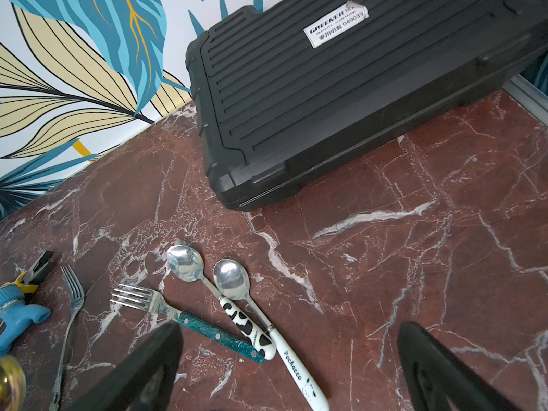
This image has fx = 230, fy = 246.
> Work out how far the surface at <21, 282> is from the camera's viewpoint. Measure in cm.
41.6
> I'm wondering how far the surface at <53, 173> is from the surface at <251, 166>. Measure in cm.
53.7
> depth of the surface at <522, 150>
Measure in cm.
21.2
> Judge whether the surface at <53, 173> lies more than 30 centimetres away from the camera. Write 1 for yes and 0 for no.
1
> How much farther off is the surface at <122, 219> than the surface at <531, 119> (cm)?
18.2
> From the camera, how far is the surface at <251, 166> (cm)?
23.6
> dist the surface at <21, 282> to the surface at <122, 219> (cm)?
20.0
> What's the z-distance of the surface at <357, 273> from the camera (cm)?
23.4
